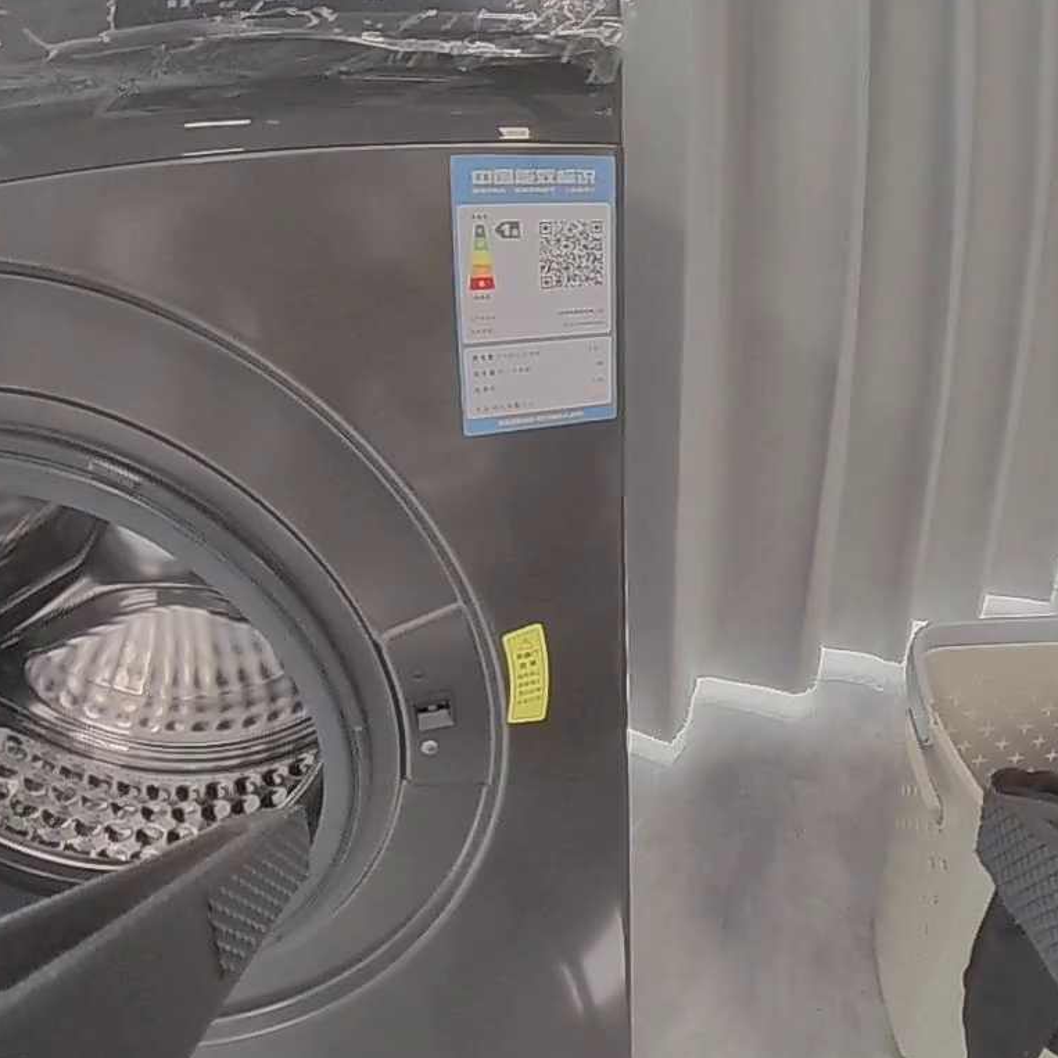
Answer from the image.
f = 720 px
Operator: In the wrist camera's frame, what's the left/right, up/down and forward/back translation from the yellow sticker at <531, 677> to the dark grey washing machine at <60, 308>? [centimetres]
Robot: Left: 15.9 centimeters, up: 15.9 centimeters, back: 11.6 centimeters.
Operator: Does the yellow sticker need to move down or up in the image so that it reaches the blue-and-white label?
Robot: Up.
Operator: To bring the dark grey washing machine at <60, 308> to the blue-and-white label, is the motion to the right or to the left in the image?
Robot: Right.
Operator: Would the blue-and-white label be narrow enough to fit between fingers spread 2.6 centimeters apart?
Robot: No.
